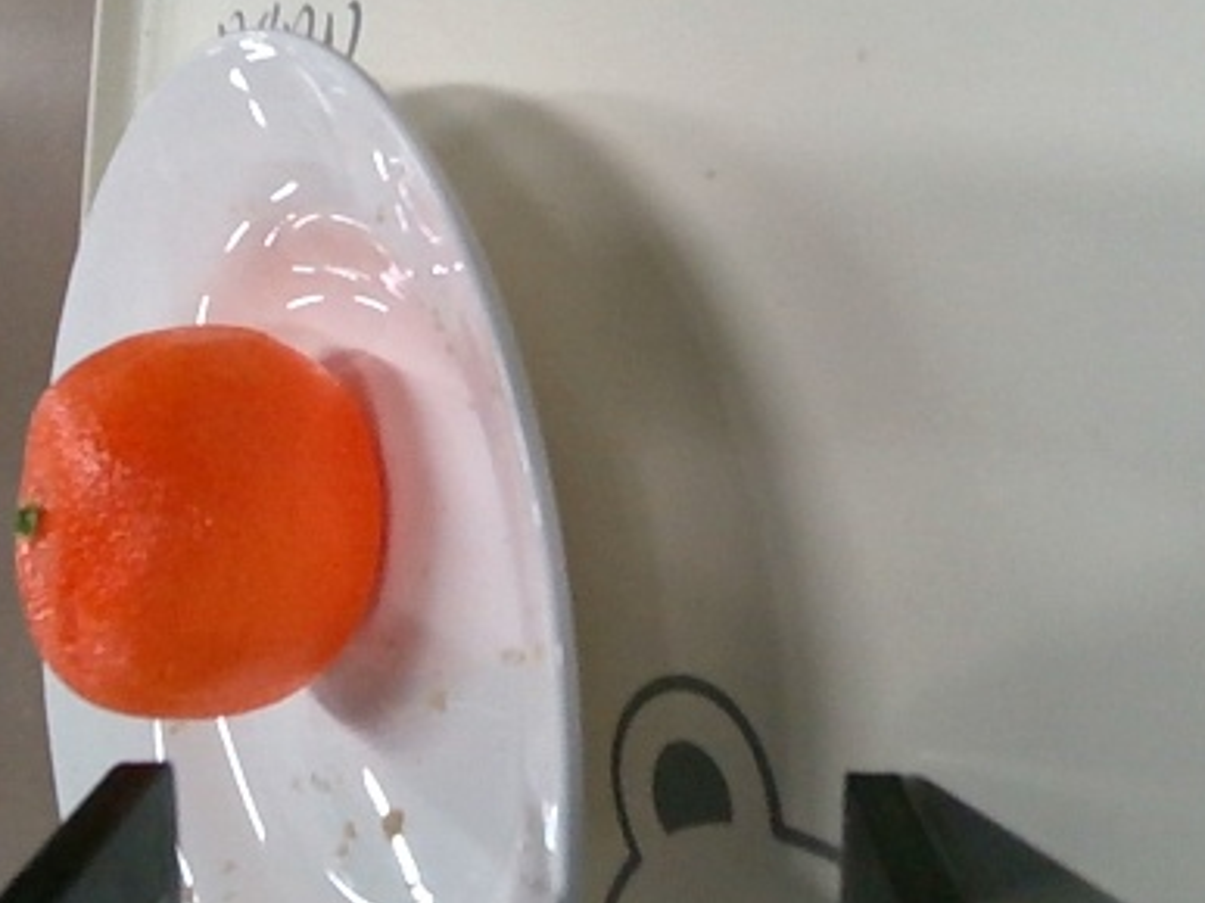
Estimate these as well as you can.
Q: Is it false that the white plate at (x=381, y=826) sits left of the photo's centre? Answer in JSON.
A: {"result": "no"}
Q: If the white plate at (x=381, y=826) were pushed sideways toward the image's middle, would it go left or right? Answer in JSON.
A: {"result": "right"}
